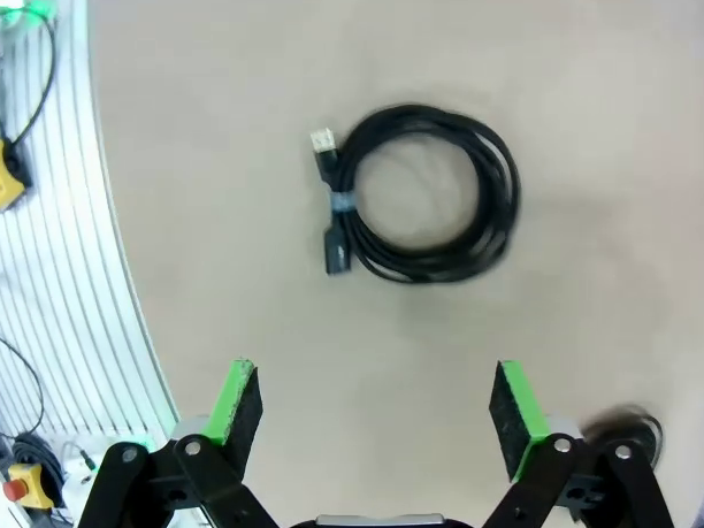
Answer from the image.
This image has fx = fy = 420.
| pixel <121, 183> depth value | 289 mm |
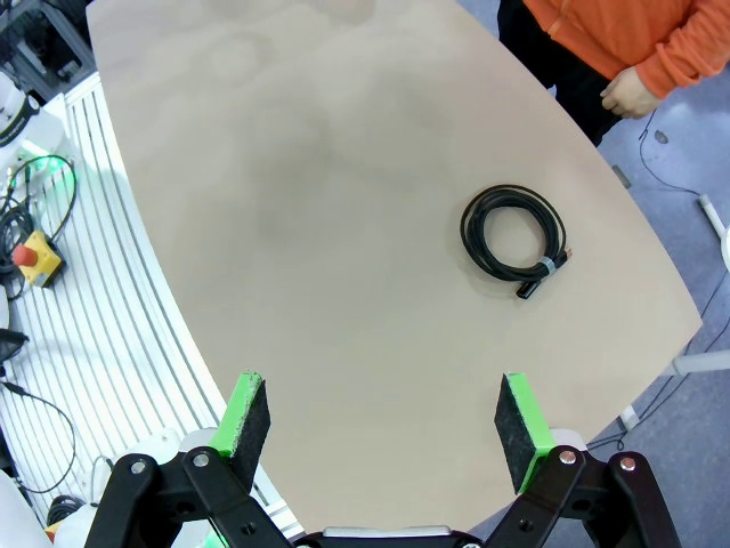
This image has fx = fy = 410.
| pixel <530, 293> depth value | 470 mm |
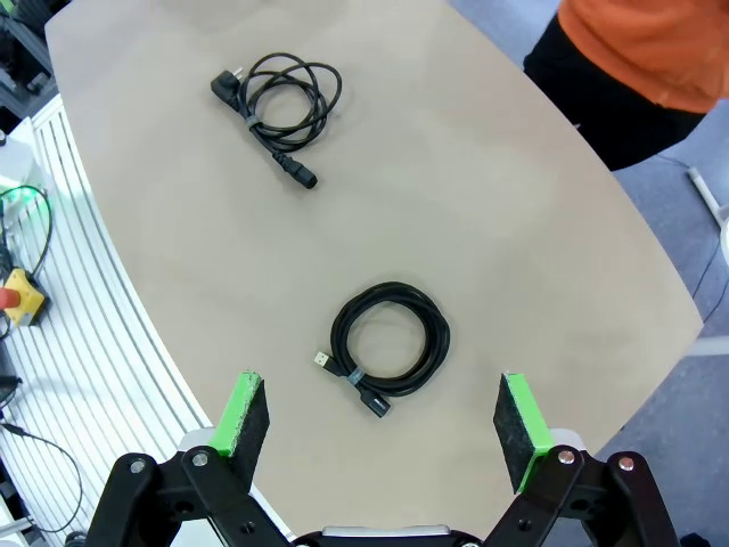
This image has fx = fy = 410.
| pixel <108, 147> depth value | 496 mm |
